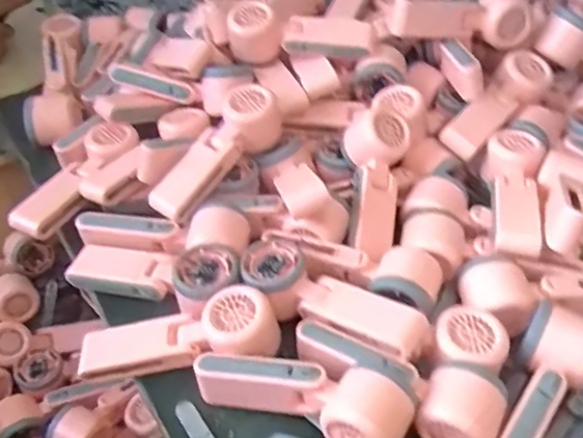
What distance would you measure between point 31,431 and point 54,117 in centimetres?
38.0

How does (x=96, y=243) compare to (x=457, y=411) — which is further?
(x=96, y=243)

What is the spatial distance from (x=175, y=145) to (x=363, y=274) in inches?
9.07

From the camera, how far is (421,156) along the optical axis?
62.6cm

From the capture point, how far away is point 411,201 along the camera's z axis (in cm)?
58.2

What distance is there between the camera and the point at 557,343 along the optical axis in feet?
1.526

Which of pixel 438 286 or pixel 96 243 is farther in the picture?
pixel 96 243

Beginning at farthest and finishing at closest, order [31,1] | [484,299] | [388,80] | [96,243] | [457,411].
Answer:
[31,1]
[388,80]
[96,243]
[484,299]
[457,411]

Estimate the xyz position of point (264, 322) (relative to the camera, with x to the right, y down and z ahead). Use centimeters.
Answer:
(-2.2, 8.4, 47.8)

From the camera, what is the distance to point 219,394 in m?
0.467

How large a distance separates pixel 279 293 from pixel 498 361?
0.604 ft

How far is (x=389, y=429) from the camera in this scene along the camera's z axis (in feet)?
1.363

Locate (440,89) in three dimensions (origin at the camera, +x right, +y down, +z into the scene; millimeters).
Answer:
(174, -151, 684)

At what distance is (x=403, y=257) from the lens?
53.6 cm

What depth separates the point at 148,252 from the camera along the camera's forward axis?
55.4cm

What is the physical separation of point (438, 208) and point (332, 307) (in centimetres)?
15.4

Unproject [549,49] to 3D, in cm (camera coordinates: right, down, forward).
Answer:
(30.2, -19.9, 68.8)

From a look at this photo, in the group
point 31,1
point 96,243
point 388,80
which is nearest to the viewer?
point 96,243

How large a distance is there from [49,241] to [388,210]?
19.62 inches

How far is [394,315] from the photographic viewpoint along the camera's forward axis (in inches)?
18.83

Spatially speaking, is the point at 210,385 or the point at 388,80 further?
the point at 388,80

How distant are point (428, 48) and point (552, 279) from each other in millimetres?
321

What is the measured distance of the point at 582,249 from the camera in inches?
22.04
